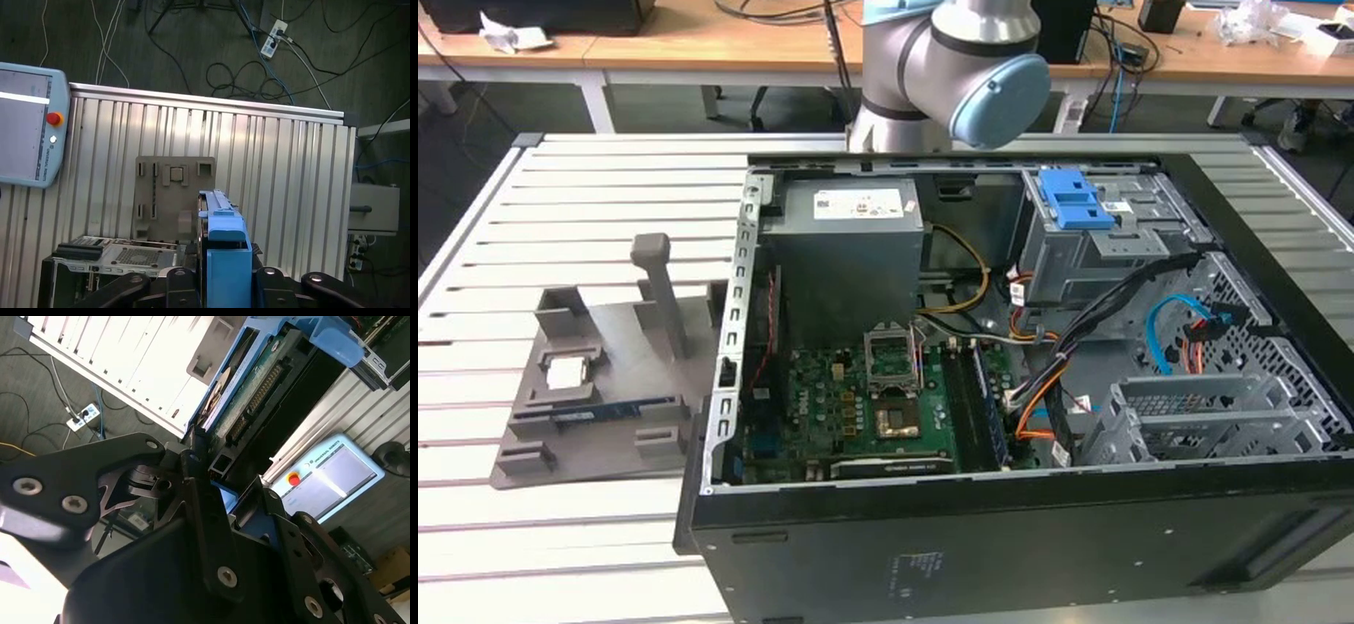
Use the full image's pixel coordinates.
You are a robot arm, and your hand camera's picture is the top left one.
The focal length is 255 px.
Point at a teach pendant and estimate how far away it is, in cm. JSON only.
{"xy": [25, 122], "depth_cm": 62.6}
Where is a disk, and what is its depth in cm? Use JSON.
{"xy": [223, 247], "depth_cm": 12.1}
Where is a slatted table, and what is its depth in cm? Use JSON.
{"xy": [282, 179], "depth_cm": 68.4}
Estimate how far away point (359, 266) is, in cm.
151.5
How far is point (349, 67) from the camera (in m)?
1.57
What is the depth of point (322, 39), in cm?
156.0
